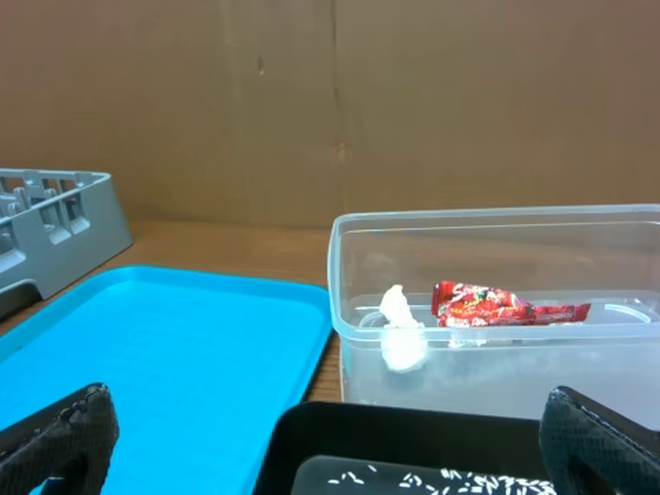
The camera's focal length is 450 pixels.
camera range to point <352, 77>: 22 inches.
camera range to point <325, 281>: 21 inches.
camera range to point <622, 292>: 17 inches.
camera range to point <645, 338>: 10 inches.
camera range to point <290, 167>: 25 inches.
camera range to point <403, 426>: 11 inches.
